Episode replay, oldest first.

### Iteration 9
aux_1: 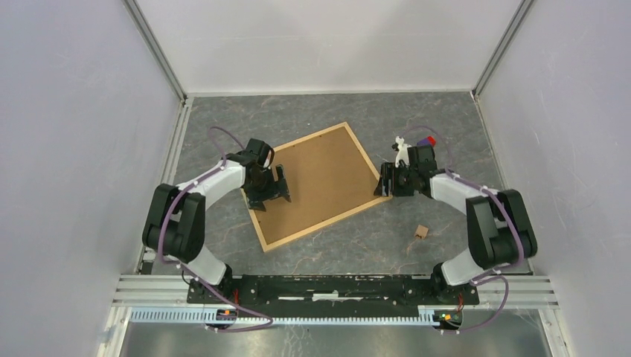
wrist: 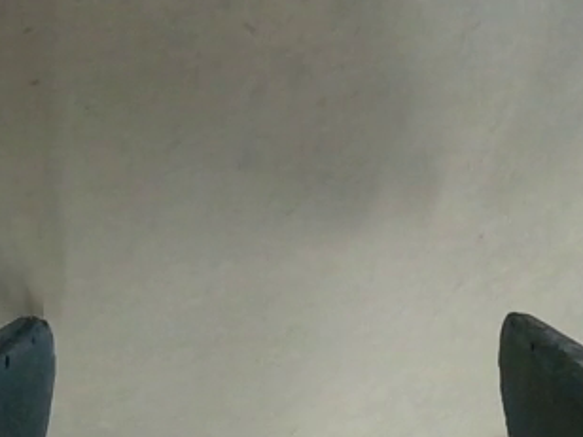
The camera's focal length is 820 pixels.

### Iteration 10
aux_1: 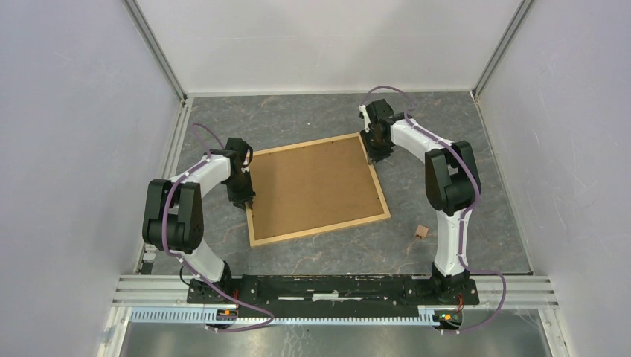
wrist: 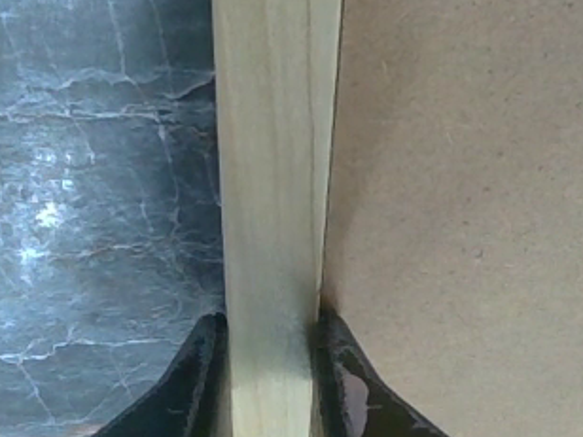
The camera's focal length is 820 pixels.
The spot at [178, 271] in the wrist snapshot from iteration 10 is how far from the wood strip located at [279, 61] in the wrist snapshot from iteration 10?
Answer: around 0.053 m
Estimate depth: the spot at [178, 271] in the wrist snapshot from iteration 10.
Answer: around 0.150 m
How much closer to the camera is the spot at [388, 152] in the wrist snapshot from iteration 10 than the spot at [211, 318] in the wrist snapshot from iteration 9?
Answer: 0.047 m
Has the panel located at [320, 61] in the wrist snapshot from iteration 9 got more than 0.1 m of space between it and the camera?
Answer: yes
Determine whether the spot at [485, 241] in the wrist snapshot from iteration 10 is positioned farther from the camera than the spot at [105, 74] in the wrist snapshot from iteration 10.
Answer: yes
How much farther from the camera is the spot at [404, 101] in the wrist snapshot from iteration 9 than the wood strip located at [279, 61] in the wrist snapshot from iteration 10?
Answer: 0.039 m
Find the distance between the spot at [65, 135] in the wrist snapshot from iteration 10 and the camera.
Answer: around 0.128 m
